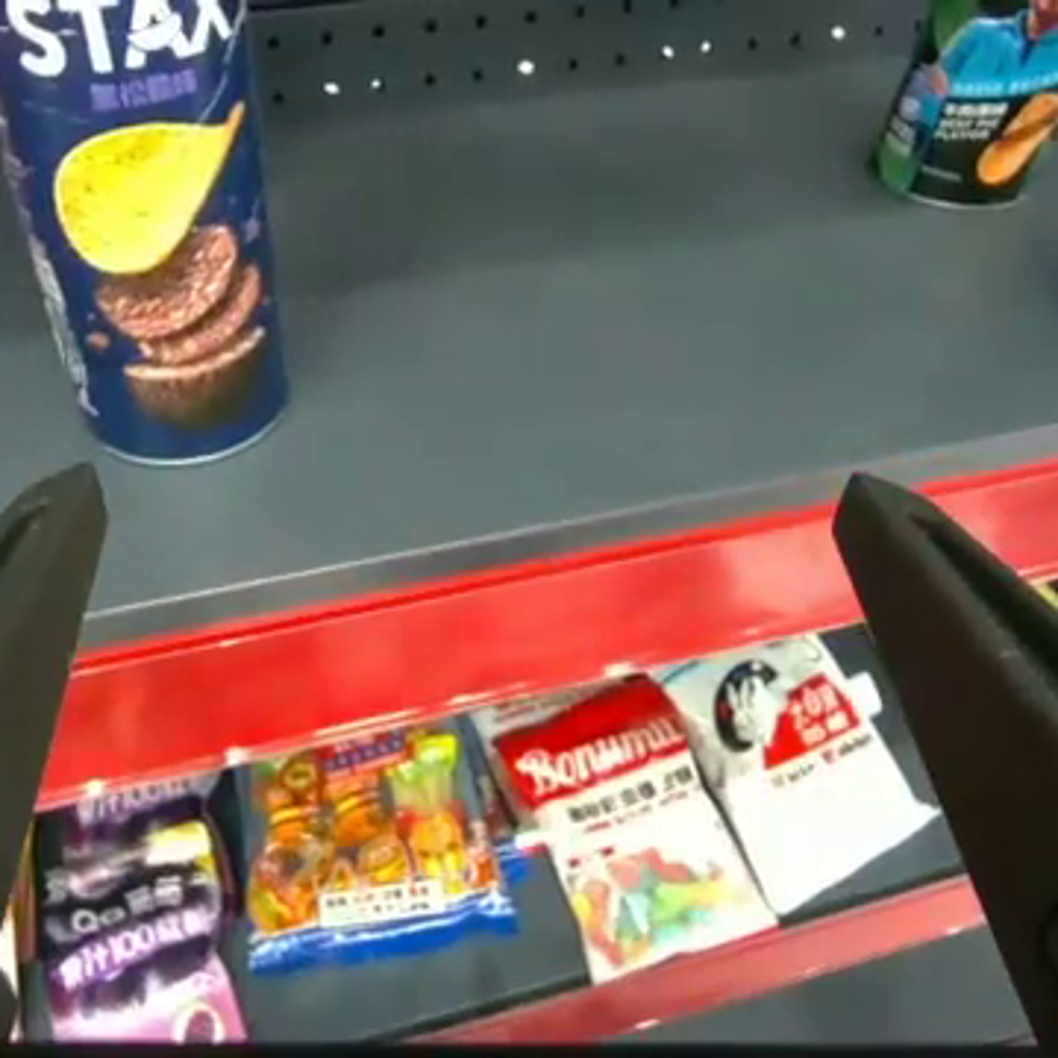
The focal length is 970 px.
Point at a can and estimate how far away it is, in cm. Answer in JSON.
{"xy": [116, 74], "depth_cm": 22.0}
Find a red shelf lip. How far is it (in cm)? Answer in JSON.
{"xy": [233, 692], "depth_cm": 26.4}
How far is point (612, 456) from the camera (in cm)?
30.0
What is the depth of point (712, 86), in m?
0.507
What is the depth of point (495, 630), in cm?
27.7
